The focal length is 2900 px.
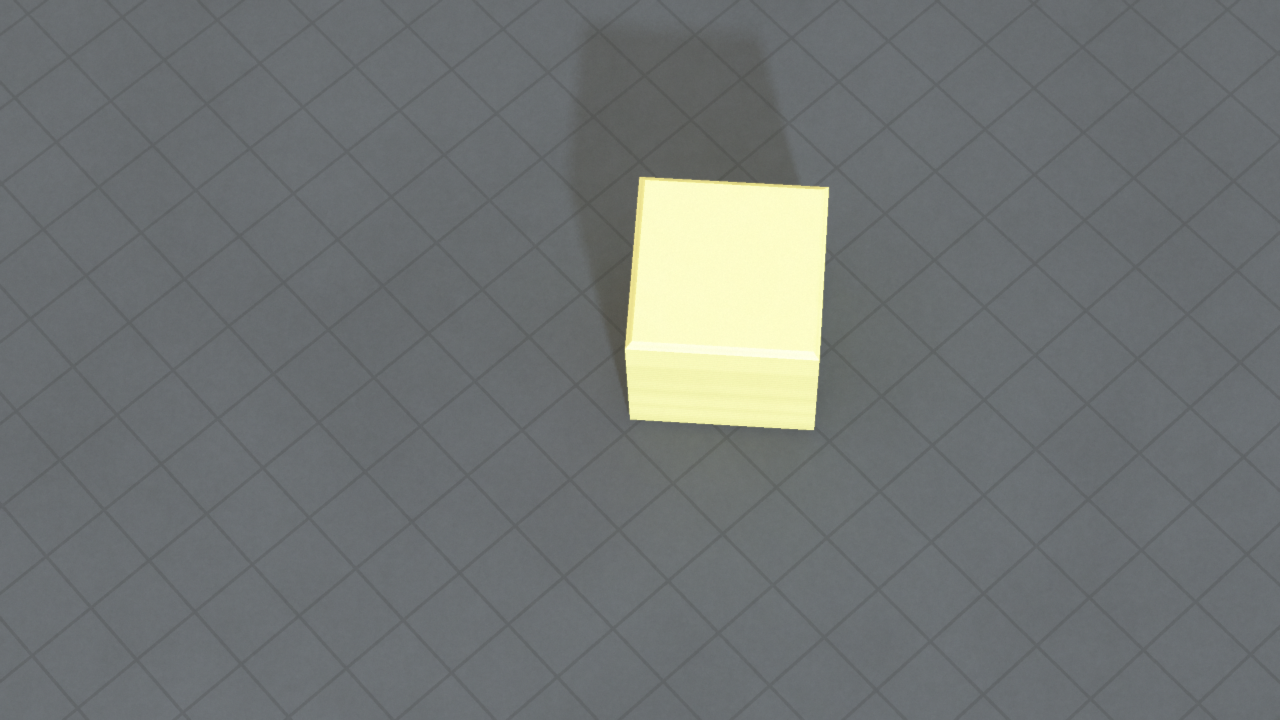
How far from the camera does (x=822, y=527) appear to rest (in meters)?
0.422

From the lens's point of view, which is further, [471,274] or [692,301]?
[471,274]

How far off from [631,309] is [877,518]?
0.161 ft

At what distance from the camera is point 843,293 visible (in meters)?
0.437

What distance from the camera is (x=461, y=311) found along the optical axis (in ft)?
1.436

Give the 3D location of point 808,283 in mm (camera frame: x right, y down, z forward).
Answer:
(24, -11, 408)

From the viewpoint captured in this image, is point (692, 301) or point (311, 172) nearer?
point (692, 301)

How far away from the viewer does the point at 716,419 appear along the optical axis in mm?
426

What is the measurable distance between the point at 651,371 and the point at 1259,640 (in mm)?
95

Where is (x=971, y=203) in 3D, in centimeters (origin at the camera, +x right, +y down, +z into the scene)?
(5.1, -2.4, 44.3)

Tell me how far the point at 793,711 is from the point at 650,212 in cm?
7.4

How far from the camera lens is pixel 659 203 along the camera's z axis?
16.29 inches

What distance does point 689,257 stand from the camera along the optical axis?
0.410 m

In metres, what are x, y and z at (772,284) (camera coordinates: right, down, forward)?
(0.019, -0.011, 0.408)

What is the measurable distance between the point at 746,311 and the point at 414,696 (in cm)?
7.2

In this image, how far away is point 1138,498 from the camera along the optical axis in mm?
423

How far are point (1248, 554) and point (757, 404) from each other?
0.243 feet

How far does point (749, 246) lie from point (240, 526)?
0.085 m

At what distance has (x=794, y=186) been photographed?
0.415 meters

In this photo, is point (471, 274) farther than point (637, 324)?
Yes

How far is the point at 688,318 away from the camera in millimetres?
406
